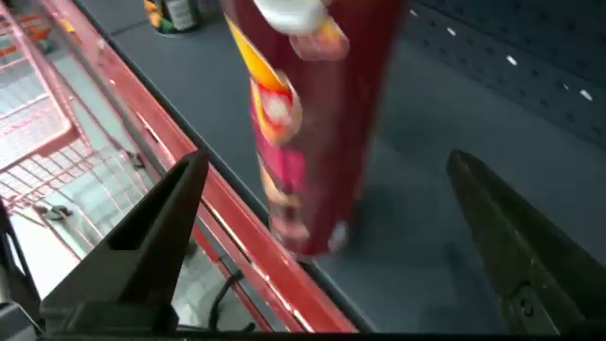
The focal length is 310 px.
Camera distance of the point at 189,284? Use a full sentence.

In this image, the depth of the point at 189,284 is roughly 108.1 cm.

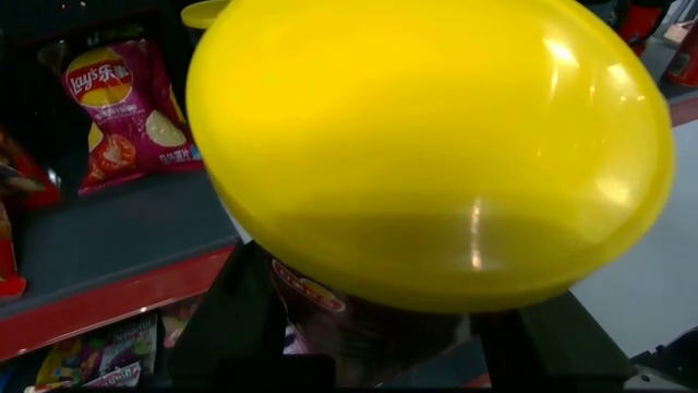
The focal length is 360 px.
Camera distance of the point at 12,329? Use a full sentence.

In this image, the depth of the point at 12,329 is roughly 34.5 cm.

